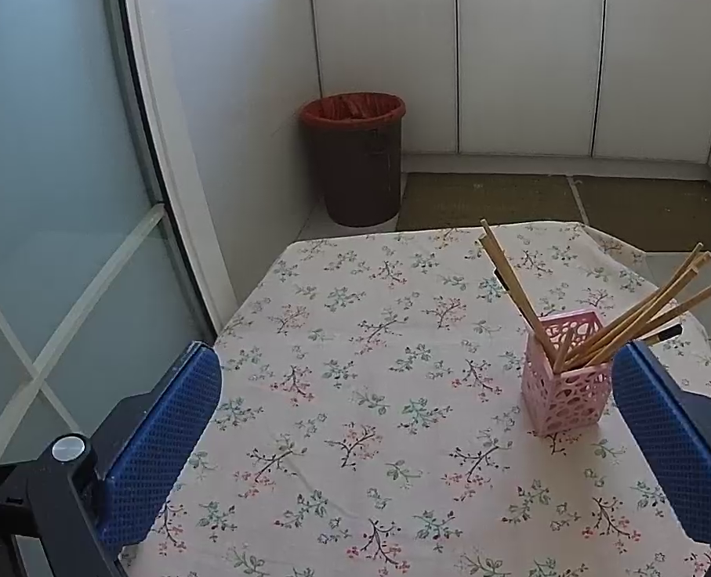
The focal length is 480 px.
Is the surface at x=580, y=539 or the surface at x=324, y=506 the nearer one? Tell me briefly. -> The surface at x=580, y=539 is in front.
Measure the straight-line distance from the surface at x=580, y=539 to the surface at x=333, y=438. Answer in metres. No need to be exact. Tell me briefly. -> Just about 0.26 m.
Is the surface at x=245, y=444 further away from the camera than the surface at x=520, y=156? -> no
